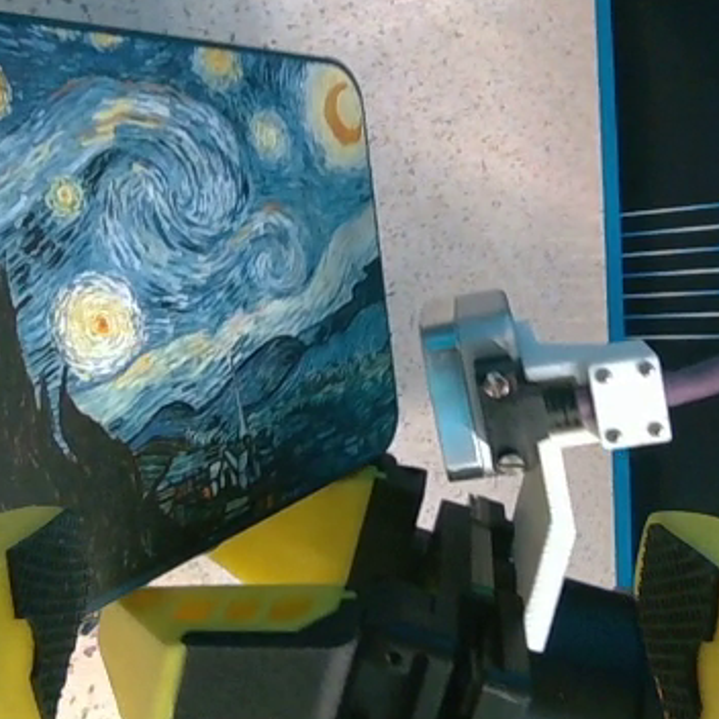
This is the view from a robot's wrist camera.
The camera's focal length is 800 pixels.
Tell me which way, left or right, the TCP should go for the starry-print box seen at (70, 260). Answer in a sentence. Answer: Relative to the end effector, the starry-print box seen at (70, 260) falls on the left.
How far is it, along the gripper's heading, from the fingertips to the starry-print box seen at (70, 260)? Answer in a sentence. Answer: Measured along the approach axis, the fingertips are short of the starry-print box seen at (70, 260) by 8 centimeters.
